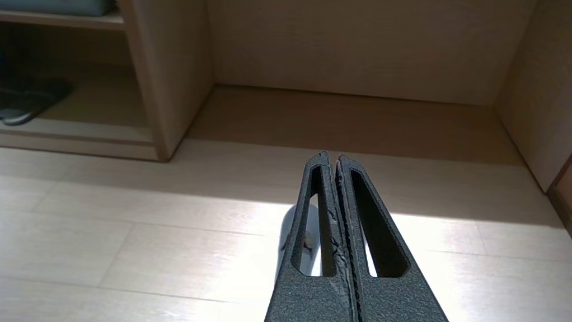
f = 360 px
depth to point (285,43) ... 55.5 inches
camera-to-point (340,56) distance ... 55.6 inches
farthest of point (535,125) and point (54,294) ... point (535,125)
